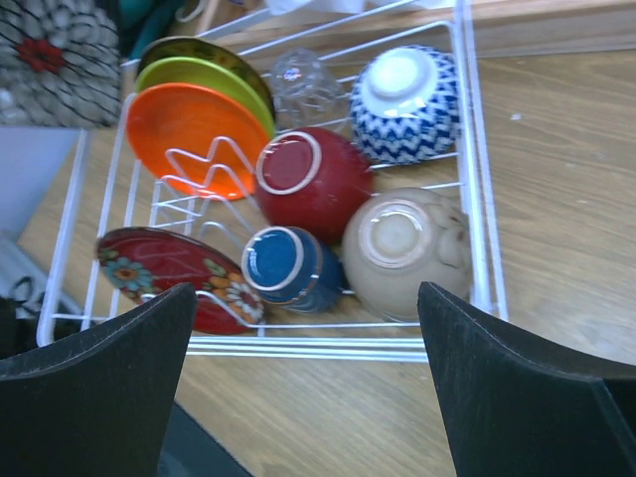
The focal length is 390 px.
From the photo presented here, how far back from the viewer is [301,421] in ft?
1.175

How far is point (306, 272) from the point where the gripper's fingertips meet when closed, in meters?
0.137

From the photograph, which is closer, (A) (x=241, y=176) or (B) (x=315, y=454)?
(B) (x=315, y=454)

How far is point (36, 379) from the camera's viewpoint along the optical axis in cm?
6.8

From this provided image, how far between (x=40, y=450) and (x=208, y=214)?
41.8cm

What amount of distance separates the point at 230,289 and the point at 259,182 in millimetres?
102

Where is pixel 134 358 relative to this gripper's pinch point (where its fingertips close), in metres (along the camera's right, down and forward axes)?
(-0.043, 0.011, -0.047)

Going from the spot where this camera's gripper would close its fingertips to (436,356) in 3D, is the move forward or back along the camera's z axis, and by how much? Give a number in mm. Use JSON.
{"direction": "back", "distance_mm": 23}

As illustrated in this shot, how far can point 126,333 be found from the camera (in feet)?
0.323

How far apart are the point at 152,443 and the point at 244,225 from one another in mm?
340

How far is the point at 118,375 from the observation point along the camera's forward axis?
0.308 feet

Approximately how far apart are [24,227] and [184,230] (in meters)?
0.399

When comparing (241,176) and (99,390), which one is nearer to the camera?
(99,390)

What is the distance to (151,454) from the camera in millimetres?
111

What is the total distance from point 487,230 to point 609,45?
187mm

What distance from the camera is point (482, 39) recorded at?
35.7 centimetres

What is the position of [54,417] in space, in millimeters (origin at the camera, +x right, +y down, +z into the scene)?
(-50, 33, 72)

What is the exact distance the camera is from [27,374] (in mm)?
70

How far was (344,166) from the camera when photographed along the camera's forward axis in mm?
335

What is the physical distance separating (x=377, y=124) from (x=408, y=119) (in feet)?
0.092

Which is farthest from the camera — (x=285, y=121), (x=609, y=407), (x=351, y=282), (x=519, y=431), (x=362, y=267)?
(x=285, y=121)

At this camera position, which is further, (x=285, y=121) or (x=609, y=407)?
(x=285, y=121)

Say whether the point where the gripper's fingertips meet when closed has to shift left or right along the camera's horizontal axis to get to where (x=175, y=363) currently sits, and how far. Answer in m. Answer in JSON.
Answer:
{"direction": "left", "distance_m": 0.042}

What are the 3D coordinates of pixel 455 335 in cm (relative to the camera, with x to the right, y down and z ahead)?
(3.7, 2.6, 10.8)

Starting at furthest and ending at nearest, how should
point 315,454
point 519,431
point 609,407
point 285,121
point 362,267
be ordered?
point 285,121
point 315,454
point 362,267
point 519,431
point 609,407

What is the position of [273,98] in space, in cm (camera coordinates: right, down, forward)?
(-4.7, -14.2, 38.9)

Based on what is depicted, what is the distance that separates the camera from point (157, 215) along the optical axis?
1.669 ft
